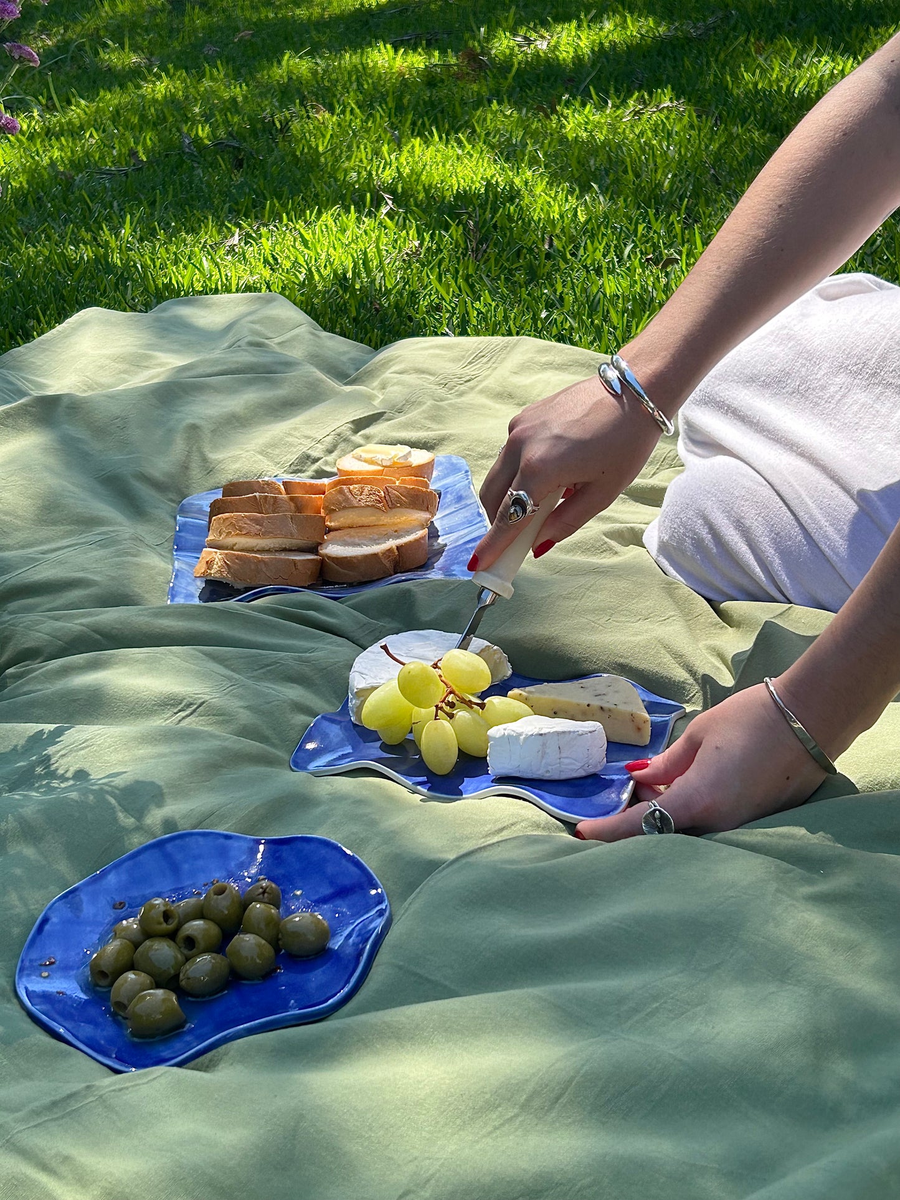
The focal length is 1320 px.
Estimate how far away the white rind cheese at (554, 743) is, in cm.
78.3
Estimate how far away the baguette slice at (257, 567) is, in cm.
103.7
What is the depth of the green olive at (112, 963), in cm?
62.2
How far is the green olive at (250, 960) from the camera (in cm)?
62.6
